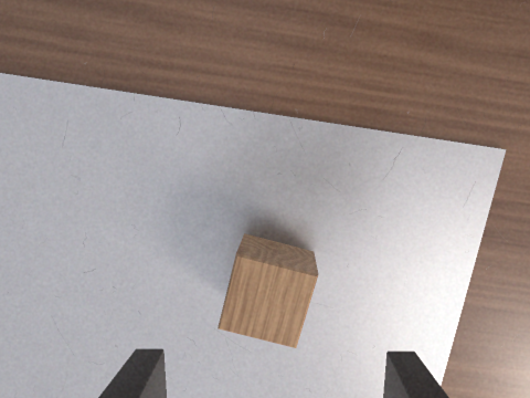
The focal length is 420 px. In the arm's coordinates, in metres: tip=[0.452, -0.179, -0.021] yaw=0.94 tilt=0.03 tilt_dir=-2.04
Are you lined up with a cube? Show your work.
Cube: pixel (268, 291)
Going straight down, the gripper lands at: (279, 288)
Offset right in the image: about -0.005 m
Offset up in the image: about -0.001 m
Image right, in the arm's axes = (cos(yaw), sin(yaw)) = (cos(0.94), sin(0.94)) = (0.590, 0.808)
Image up, in the arm's axes = (-sin(yaw), cos(yaw)) = (-0.808, 0.590)
Move = offset right * image right + offset up * image up = -0.005 * (0.590, 0.808) + (-0.001) * (-0.808, 0.590) = (-0.002, -0.005) m
New position = tip + move = (0.452, -0.179) + (-0.002, -0.005) = (0.450, -0.184) m
Distance to move = sqrt((-0.002)^2 + (-0.005)^2) = 0.005 m
Lined up (within 0.02 m)? 0.005 < 0.02, so yes
